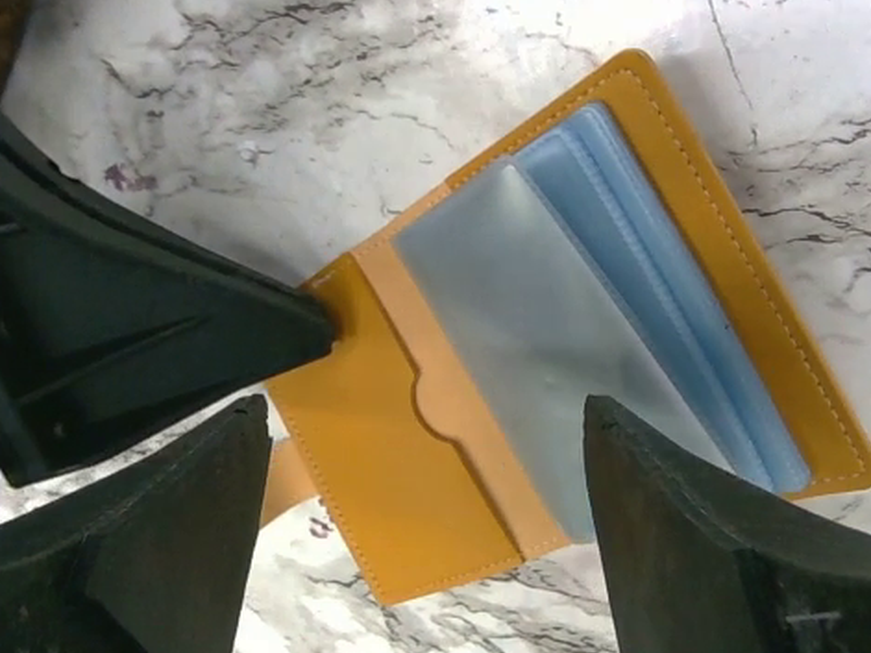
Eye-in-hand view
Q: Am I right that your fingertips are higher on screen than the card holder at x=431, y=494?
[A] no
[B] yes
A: B
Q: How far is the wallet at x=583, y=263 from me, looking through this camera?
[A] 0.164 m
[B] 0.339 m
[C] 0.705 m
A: A
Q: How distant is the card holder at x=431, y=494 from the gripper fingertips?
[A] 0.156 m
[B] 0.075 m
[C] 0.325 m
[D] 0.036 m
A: B
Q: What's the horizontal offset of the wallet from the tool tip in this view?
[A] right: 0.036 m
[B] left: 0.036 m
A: A
